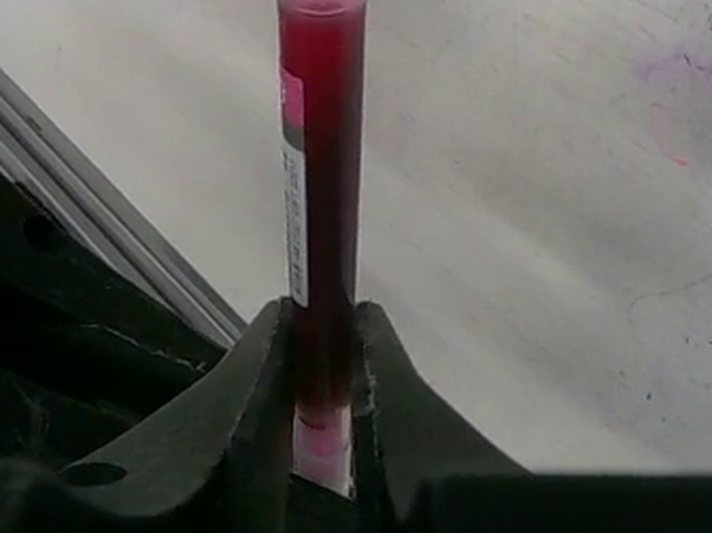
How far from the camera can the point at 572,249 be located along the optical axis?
0.237 m

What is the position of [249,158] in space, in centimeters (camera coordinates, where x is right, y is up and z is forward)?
(-4.3, 4.4, 33.6)

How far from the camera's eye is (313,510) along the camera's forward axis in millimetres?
155

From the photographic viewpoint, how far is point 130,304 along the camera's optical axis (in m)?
0.158

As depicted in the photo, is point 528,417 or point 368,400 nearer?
point 368,400

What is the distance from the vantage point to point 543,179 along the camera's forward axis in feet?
0.781

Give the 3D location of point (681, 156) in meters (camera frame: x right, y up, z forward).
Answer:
(0.081, 0.028, 0.206)

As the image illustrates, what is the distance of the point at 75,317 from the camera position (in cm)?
15.0

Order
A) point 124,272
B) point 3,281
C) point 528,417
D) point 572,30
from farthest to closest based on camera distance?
point 124,272 → point 528,417 → point 572,30 → point 3,281

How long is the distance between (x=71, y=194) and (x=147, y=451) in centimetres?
42.3

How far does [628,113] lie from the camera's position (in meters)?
0.213

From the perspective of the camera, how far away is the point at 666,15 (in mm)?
199

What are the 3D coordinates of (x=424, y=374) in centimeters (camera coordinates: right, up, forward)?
(2.4, -3.8, 29.7)

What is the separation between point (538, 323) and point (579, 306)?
0.017 m

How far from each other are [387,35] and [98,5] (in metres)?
0.189

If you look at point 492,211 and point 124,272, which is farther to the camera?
point 124,272

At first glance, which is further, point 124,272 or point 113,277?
point 124,272

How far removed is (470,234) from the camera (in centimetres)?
26.3

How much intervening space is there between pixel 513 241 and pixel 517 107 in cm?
4.1

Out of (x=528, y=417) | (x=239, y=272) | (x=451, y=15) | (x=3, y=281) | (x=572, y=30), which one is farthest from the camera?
(x=239, y=272)

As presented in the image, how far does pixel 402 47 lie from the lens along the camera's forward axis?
262 millimetres

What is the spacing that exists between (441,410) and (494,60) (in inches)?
6.44

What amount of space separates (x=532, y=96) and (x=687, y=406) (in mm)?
95
